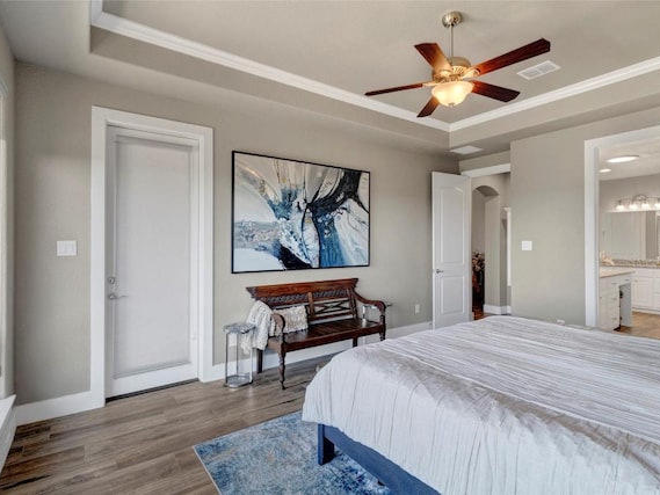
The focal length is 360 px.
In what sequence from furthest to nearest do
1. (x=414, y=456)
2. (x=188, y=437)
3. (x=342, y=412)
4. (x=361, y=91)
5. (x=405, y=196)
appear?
(x=405, y=196)
(x=361, y=91)
(x=188, y=437)
(x=342, y=412)
(x=414, y=456)

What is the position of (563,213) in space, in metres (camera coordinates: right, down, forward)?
(2.51, -0.36, 3.94)

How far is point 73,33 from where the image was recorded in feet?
6.99

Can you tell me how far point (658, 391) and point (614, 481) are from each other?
685mm

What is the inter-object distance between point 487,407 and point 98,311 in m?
2.70

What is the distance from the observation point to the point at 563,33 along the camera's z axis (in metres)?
2.55

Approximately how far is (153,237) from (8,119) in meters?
1.20

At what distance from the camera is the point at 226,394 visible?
2962 millimetres

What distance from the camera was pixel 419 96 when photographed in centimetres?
364

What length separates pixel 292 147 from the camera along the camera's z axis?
12.2 ft

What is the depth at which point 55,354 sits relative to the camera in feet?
8.39

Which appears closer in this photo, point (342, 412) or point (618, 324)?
point (342, 412)

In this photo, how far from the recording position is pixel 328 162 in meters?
3.99

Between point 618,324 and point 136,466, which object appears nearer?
point 136,466

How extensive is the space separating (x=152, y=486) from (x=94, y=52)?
264cm

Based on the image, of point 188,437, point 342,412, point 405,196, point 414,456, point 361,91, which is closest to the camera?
point 414,456

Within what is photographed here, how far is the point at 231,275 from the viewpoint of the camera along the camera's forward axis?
131 inches

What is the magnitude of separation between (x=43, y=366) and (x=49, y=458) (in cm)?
71

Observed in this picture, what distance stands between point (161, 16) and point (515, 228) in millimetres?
4101

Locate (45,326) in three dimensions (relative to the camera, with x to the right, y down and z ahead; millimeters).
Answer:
(-2017, 558, 2524)

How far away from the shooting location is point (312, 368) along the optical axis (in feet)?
11.8

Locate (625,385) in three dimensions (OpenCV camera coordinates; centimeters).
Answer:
(120, 56, 149)

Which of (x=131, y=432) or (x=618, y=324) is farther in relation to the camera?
(x=618, y=324)
